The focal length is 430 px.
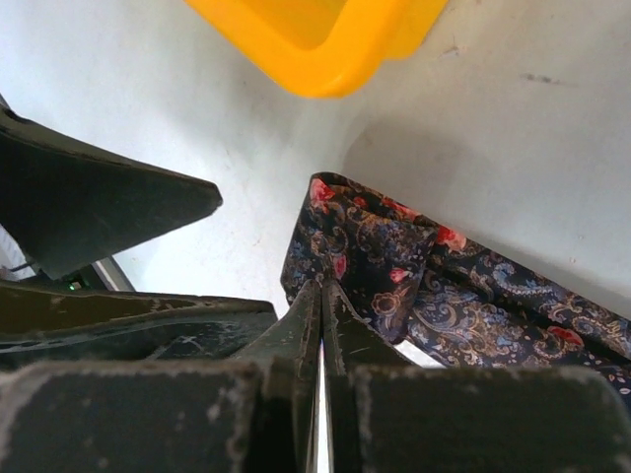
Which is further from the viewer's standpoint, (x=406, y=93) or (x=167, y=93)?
(x=167, y=93)

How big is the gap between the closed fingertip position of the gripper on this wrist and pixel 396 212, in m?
0.04

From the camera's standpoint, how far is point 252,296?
236mm

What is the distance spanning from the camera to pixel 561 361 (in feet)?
0.45

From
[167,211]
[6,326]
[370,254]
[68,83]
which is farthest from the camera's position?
[68,83]

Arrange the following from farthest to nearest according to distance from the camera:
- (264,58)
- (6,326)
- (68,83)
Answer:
1. (68,83)
2. (264,58)
3. (6,326)

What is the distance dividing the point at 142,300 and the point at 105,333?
0.01m

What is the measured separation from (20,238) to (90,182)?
3.6cm

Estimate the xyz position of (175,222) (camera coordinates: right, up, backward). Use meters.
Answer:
(-0.062, 0.006, -0.190)

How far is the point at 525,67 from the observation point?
0.445 feet

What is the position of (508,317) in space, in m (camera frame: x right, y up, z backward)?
(0.068, -0.029, -0.148)

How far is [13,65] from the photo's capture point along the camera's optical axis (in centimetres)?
33.6

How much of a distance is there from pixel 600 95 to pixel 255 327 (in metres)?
0.13

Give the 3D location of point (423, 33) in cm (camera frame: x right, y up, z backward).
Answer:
(3.7, 7.0, -14.5)

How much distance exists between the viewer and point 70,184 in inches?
6.28

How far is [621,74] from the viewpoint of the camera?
0.12 metres

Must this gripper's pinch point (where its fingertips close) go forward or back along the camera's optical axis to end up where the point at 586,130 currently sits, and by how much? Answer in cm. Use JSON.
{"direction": "back", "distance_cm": 1.9}

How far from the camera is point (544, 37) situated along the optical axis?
131 millimetres

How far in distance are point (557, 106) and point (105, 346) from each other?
15.0 cm

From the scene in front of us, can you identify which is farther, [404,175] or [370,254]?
[404,175]

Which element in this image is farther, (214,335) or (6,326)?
(214,335)

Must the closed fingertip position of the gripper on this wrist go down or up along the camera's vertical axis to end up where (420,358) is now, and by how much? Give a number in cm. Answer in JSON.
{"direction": "down", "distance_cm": 3.4}

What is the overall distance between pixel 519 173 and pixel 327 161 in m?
0.08

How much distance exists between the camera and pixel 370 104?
0.558ft

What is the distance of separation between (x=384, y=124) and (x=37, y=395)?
0.507 feet

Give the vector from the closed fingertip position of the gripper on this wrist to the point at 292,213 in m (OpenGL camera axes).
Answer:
(-0.013, 0.029, -0.057)

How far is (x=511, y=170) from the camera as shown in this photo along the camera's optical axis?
14.5 centimetres
